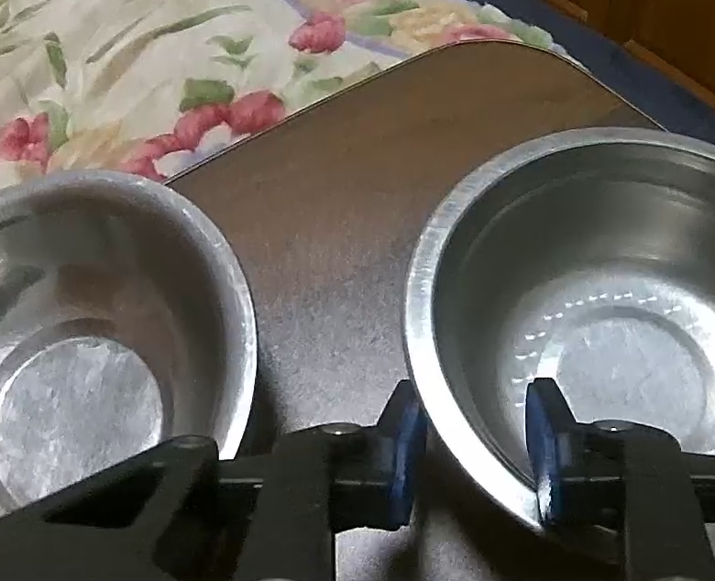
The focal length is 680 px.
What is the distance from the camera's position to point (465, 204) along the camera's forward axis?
0.559ft

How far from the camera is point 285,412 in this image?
19.0 cm

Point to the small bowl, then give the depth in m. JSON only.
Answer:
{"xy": [46, 346], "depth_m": 0.198}

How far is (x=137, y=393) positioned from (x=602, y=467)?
0.140 m

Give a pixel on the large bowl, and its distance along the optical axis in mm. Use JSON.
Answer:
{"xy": [646, 326], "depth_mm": 185}

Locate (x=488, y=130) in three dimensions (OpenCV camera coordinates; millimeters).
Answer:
(48, -60, 249)

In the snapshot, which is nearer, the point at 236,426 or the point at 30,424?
the point at 236,426

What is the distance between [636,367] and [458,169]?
97mm

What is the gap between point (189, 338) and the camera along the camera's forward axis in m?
0.182

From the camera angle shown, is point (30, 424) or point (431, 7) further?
point (431, 7)

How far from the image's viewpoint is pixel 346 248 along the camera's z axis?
8.72 inches

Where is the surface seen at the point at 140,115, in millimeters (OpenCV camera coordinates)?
(-235, -179, 686)

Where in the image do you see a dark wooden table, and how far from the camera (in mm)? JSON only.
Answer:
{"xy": [339, 190], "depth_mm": 235}

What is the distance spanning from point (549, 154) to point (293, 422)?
0.334ft

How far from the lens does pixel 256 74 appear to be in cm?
70.2

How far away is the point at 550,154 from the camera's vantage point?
179 mm

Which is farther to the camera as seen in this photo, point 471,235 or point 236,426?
point 471,235

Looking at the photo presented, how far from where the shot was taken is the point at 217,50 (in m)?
0.733

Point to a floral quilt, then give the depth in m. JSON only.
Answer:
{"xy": [46, 33], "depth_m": 0.795}

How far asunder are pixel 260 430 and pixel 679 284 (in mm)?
129

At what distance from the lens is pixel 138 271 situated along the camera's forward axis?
0.192m
